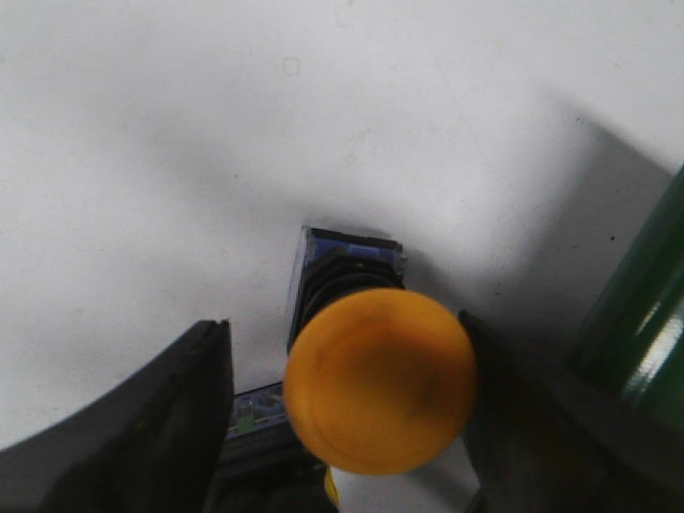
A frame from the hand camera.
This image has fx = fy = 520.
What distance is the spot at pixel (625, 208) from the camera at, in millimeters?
~181 mm.
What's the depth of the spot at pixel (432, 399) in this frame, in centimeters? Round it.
~10 cm.
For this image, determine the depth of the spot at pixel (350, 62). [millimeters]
~159 mm.
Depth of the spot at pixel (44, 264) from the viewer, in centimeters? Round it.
~16 cm.
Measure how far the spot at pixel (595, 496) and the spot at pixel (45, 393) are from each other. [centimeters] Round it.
~16 cm.
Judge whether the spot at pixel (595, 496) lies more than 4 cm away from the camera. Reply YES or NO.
YES.
